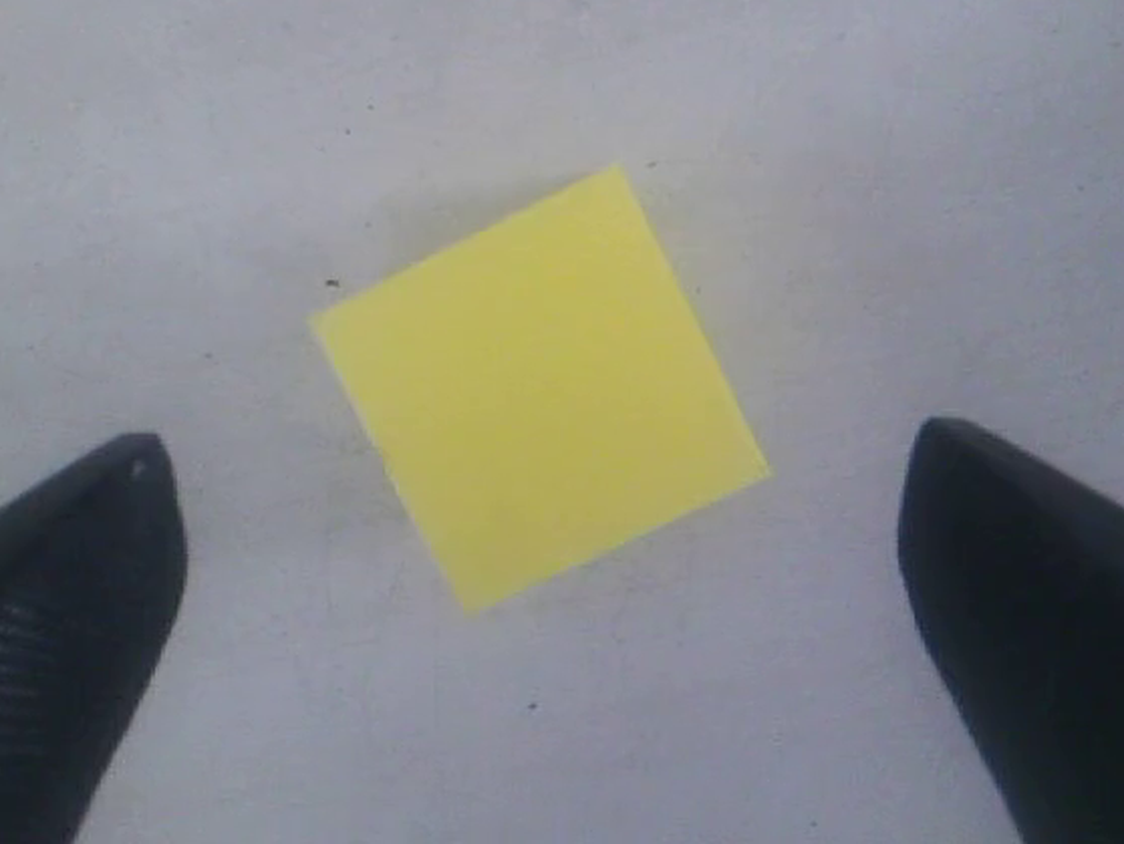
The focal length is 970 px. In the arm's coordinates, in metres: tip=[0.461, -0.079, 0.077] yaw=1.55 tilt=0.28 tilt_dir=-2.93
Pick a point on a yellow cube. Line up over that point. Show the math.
Yellow cube: at (540, 383)
Going straight down, the gripper lands at: (539, 459)
Offset right in the picture ≈ 0.000 m
Offset up in the picture ≈ 0.013 m
Picture right, in the arm's axes = (cos(yaw), sin(yaw)) = (cos(1.55), sin(1.55)) = (0.021, 1.000)
Picture up, in the arm's axes = (-sin(yaw), cos(yaw)) = (-1.000, 0.021)
Move = offset right * picture right + offset up * picture up = 0.000 * (0.021, 1.000) + 0.013 * (-1.000, 0.021) = (-0.013, 0.000) m
Goal = tip + move = (0.461, -0.079) + (-0.013, 0.000) = (0.448, -0.079) m
Length of the move = sqrt((-0.013)^2 + 0.000^2) = 0.013 m
Lined up to begin with (within 0.02 m)? 0.013 < 0.02, so yes
